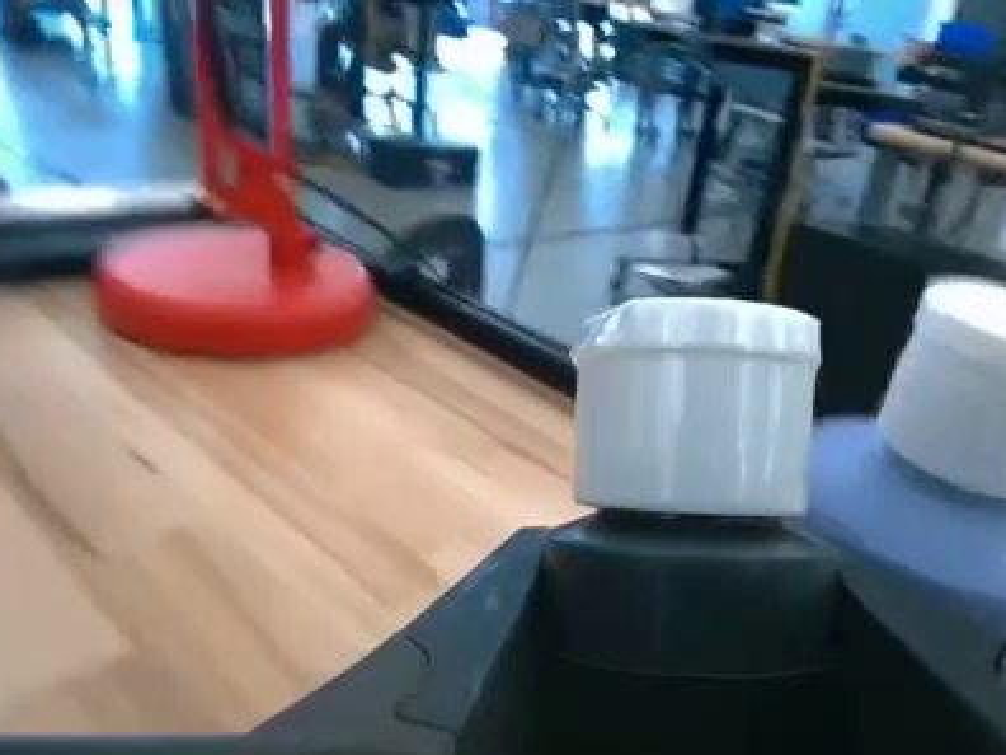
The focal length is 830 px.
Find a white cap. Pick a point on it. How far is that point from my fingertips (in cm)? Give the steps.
Where the fingertips would meet: pixel (693, 602), depth: about 10.9 cm
White cap: pixel (697, 367), depth: about 8.1 cm
Ahead = object depth - fingertip depth = 8.1 - 10.9 = -2.8 cm
Right of the fingertips: about -0.2 cm
Down from the fingertips: about -2.8 cm
Total distance = sqrt(ahead^2 + right^2 + down^2) = sqrt((-2.8)^2 + (-0.2)^2 + (-2.8)^2) = 4.0 cm
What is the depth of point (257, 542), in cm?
30.1
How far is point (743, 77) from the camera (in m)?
2.62
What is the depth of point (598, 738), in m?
0.08
